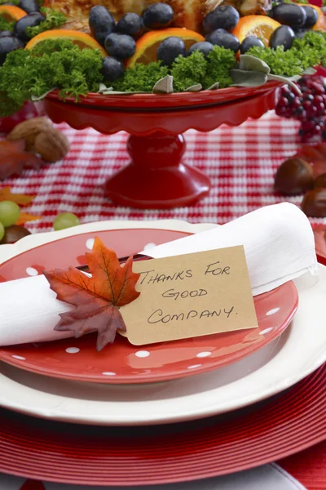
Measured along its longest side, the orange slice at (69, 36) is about 3 inches.
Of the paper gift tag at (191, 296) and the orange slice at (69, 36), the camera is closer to the paper gift tag.
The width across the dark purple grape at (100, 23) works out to 1 inch.
